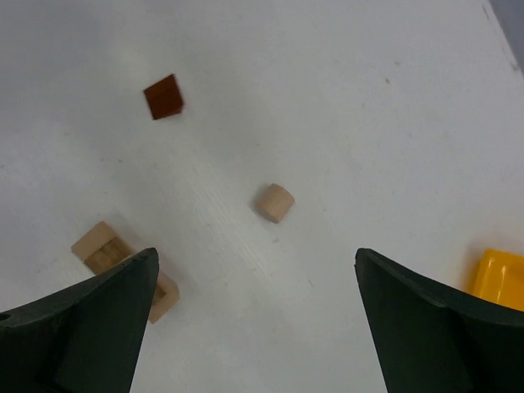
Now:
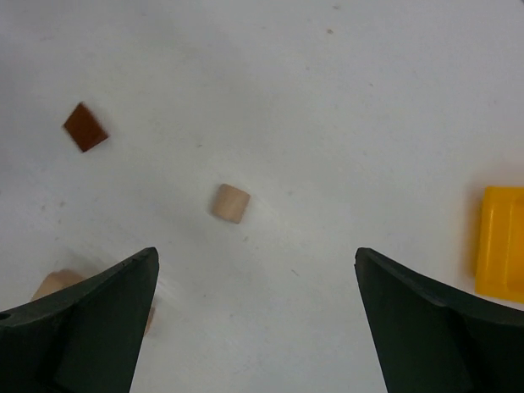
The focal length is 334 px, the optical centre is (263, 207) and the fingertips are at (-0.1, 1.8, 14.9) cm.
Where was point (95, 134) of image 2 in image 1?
[173, 106]
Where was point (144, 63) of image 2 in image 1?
[232, 58]
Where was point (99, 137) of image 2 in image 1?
[175, 110]
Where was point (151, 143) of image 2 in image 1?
[217, 129]
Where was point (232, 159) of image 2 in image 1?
[284, 164]
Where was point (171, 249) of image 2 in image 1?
[208, 232]
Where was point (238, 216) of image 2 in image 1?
[280, 216]
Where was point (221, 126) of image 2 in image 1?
[282, 133]
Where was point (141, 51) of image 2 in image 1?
[232, 48]
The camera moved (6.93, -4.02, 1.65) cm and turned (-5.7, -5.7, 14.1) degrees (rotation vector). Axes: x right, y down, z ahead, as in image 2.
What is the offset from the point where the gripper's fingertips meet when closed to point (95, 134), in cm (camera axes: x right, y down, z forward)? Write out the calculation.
Same point in image 1: (173, 106)
Lens distortion: small
Without the rotation = (173, 106) rotated by (5.7, 5.7, -14.1) degrees = (179, 93)
Shift in x = 179 − 95 = 84 px
Pixels from centre = 179 − 263 = -84 px
Depth = (focal length × move right − pixels from centre × move ahead) ÷ shift = (334 × 6.93 − (-84) × 1.65) ÷ 84 = (2314.62 − (-138.6)) ÷ 84 = 2453.22 ÷ 84 = 29.2 cm
Right of the camera ≈ -14.8 cm
Down from the camera ≈ -6.5 cm
Offset = (right, down, depth) − fingertips = (-14.8, -6.5, 29.2) − (-0.1, 1.8, 14.9) = (-14.7, -8.3, 14.3) cm
Between the fingers? no
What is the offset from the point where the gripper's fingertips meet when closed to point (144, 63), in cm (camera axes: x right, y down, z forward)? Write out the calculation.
Same point in image 1: (232, 58)
Lens distortion: small
Without the rotation = (232, 58) rotated by (5.7, 5.7, -14.1) degrees = (223, 27)
Shift in x = 223 − 144 = 79 px
Pixels from centre = 223 − 263 = -40 px
Depth = (focal length × move right − pixels from centre × move ahead) ÷ shift = (334 × 6.93 − (-40) × 1.65) ÷ 79 = (2314.62 − (-66)) ÷ 79 = 2380.62 ÷ 79 = 30.1 cm
Right of the camera ≈ -10.8 cm
Down from the camera ≈ -13.2 cm
Offset = (right, down, depth) − fingertips = (-10.8, -13.2, 30.1) − (-0.1, 1.8, 14.9) = (-10.7, -15.0, 15.2) cm
Between the fingers? no
